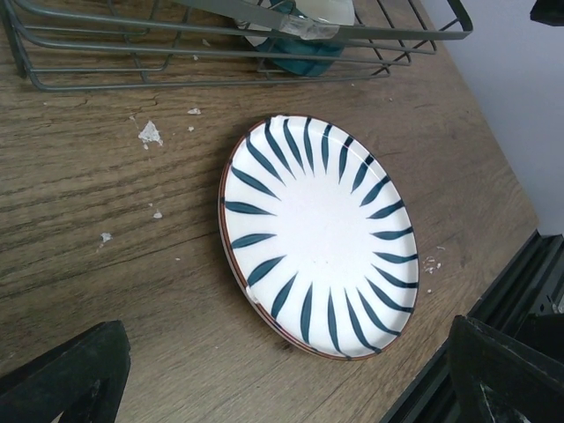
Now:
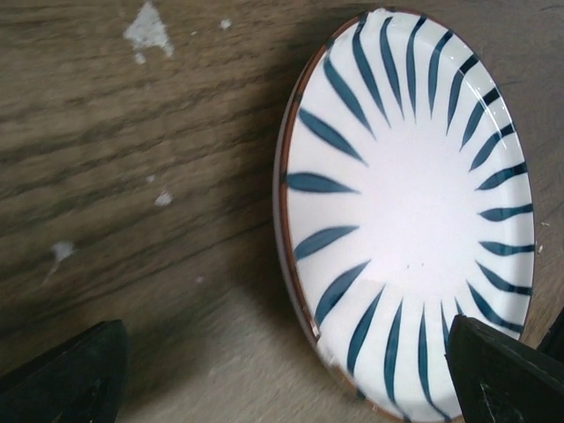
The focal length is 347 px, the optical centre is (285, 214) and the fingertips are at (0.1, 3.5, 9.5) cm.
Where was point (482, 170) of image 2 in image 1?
[371, 206]
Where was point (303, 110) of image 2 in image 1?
[234, 168]
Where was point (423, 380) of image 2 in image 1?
[332, 334]
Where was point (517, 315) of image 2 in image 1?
[409, 302]
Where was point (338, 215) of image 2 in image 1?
[261, 226]
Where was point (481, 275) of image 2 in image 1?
[377, 273]
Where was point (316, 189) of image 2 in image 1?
[245, 211]
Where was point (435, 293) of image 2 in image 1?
[339, 281]
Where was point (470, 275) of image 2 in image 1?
[367, 273]
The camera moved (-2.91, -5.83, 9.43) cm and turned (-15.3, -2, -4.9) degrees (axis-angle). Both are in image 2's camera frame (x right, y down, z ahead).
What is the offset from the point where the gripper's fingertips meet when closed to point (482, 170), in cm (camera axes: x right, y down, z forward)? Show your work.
Same point in image 1: (371, 206)
Lens distortion: small
Corrected for the turn = (371, 206) rotated by (15.3, 2, 4.9) degrees = (392, 118)
Shift in x = 392 − 482 = -90 px
Pixels from centre = 392 − 285 = 107 px
Depth = (focal length × move right − pixels from centre × move ahead) / shift = (347 × (-2.91) − 107 × 9.43) / (-90) = (-1009.77 − 1009.01) / (-90) = -2018.78 / (-90) = 22.4 cm
Right of the camera ≈ 12.9 cm
Down from the camera ≈ -2.9 cm
From the fingertips = (right, down, depth) − fingertips = (12.9, -2.9, 22.4) − (0.1, 3.5, 9.5) = (12.8, -6.4, 12.9) cm
Would the fingertips close on that exact spot? no
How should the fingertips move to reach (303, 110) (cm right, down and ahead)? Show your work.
Same point in image 1: (234, 168)
Lens distortion: small
Corrected for the turn = (234, 168) rotated by (15.3, 2, 4.9) degrees = (252, 64)
Shift in x = 252 − 303 = -51 px
Pixels from centre = 252 − 285 = -33 px
Depth = (focal length × move right − pixels from centre × move ahead) / shift = (347 × (-2.91) − (-33) × 9.43) / (-51) = (-1009.77 − (-311.19)) / (-51) = -698.58 / (-51) = 13.7 cm
Right of the camera = (x − centre x) × depth / focal length = (303 − 285) × 13.7 / 347 = 0.7 cm
Down from the camera = (y − centre y) × depth / focal length = (110 − 214) × 13.7 / 347 = -4.1 cm
From the fingertips = (right, down, depth) − fingertips = (0.7, -4.1, 13.7) − (0.1, 3.5, 9.5) = (0.6, -7.6, 4.2) cm
Would the fingertips close on that exact spot? no
